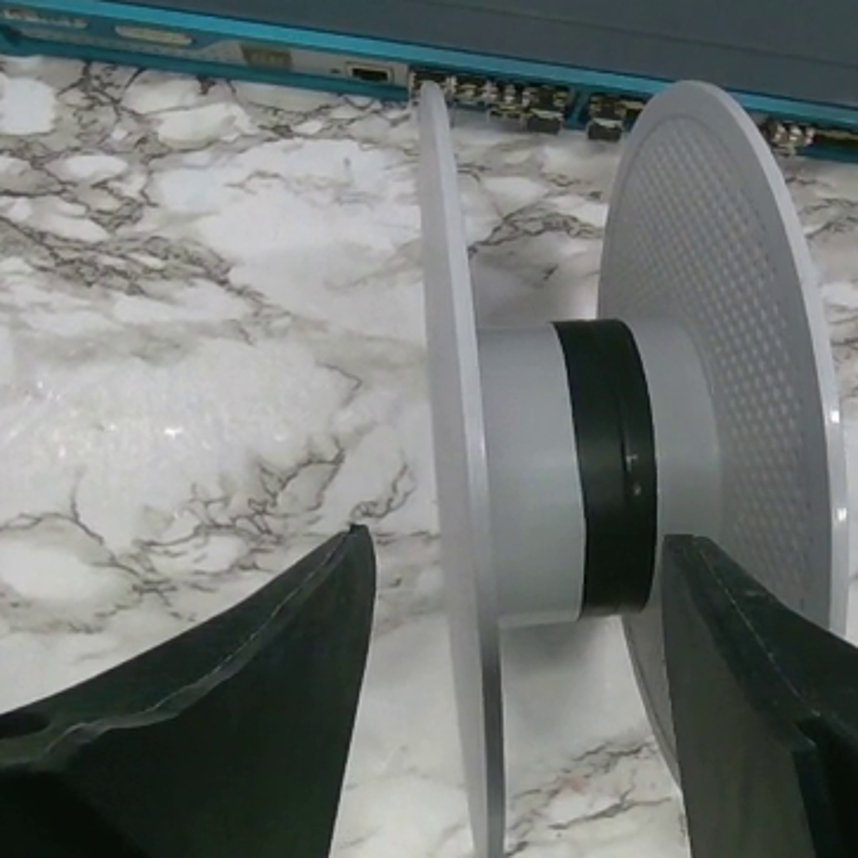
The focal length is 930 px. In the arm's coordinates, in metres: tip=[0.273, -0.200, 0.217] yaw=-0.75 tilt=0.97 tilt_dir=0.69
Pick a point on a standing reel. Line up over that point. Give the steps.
Standing reel: pixel (606, 455)
Going straight down, the gripper lands at: (485, 548)
Gap right in the picture ≈ 0.027 m
Gap up in the picture ≈ 0.021 m
Picture right, in the arm's axes = (cos(yaw), sin(yaw)) = (cos(-0.75), sin(-0.75)) = (0.732, -0.682)
Picture up, in the arm's axes = (-sin(yaw), cos(yaw)) = (0.682, 0.732)
Move = gap right × picture right + gap up × picture up = 0.027 × (0.732, -0.682) + 0.021 × (0.682, 0.732) = (0.034, -0.003) m
Target = tip + move = (0.273, -0.200) + (0.034, -0.003) = (0.307, -0.203) m
Length of the move = √(0.034² + (-0.003)²) = 0.034 m
Lined up already (within 0.02 m)? 0.034 ≥ 0.02, so no
